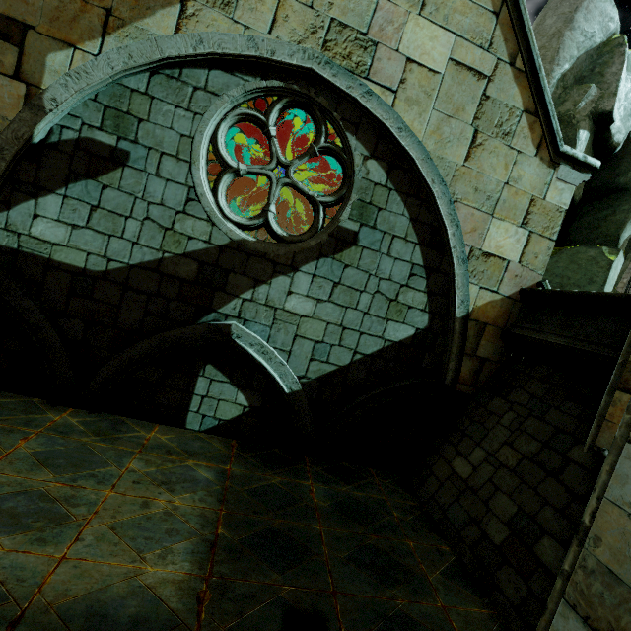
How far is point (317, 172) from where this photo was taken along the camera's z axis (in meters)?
11.5

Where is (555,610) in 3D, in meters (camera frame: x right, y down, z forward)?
(2.35, 2.88, 3.08)

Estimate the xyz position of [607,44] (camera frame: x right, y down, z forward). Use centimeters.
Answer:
(997, -923, 1076)

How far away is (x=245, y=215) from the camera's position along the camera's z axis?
11.3m

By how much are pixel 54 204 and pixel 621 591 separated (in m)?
8.43

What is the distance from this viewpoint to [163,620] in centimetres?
281

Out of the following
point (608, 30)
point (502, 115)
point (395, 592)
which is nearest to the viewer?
point (395, 592)

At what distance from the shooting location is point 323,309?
20.0 feet

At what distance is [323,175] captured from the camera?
1150cm

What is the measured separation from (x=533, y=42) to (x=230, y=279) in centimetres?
711

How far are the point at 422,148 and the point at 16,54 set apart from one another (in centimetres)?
669

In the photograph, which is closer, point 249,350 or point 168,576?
point 168,576

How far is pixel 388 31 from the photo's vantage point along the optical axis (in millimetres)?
5543

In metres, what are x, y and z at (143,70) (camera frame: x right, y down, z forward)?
(-2.79, -3.97, 5.11)

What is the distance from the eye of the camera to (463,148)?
6016 mm

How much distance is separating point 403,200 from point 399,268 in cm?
129

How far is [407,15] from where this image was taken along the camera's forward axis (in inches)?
219

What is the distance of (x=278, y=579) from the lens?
353 cm

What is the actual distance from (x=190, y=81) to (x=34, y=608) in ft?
22.5

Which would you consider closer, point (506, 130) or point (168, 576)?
point (168, 576)

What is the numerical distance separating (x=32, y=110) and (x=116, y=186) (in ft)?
5.02

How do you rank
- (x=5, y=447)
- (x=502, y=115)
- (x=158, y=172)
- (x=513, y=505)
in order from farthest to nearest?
(x=502, y=115) → (x=158, y=172) → (x=513, y=505) → (x=5, y=447)
